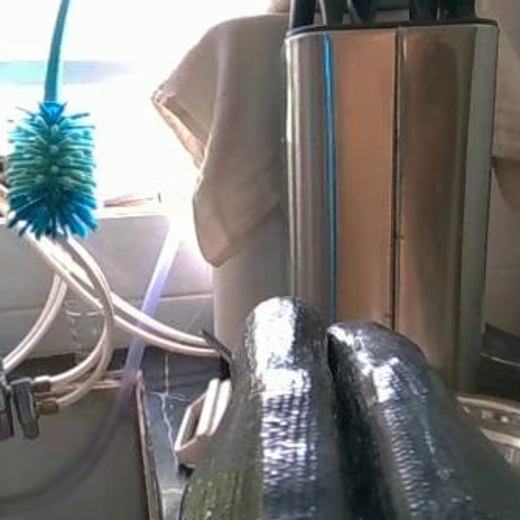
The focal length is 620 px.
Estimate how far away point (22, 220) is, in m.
0.395
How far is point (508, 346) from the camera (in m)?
0.542
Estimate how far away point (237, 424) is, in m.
0.066
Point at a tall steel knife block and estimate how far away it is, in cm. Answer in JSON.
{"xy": [391, 101], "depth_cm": 31.6}
